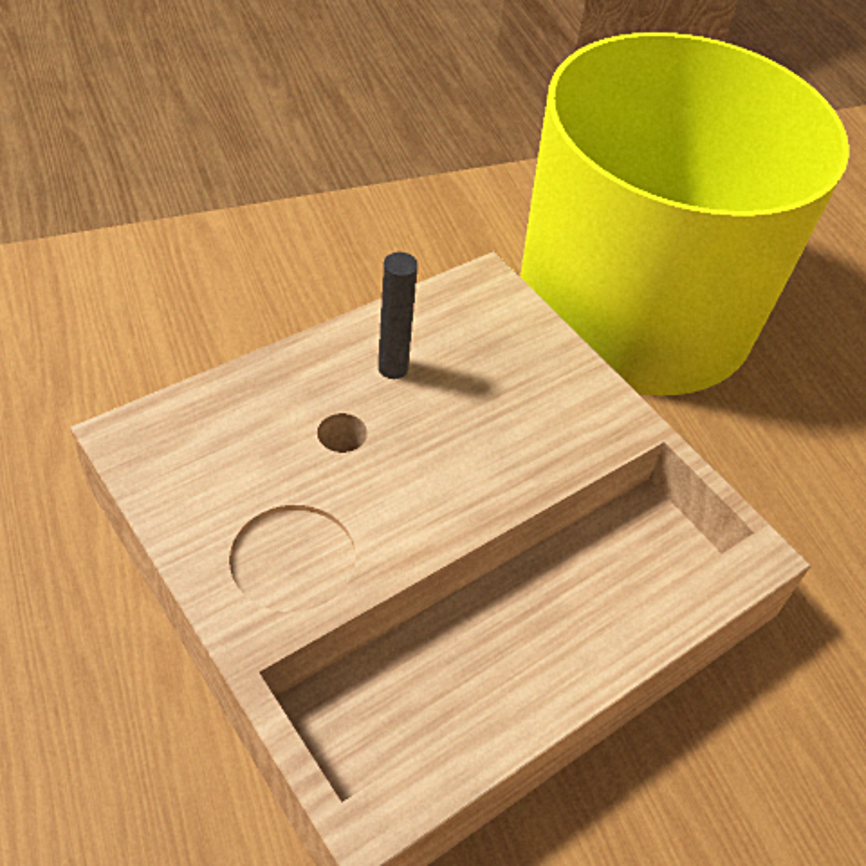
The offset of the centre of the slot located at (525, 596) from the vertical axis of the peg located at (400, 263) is 0.112m.
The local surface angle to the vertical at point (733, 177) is 2°.
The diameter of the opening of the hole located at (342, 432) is 0.019m.
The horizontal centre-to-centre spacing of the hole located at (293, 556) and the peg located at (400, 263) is 0.094m.
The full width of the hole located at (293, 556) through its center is 0.043m.
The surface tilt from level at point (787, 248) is 87°.
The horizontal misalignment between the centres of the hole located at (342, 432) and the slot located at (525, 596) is 0.094m.
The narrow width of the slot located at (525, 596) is 0.049m.
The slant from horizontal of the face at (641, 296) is 88°.
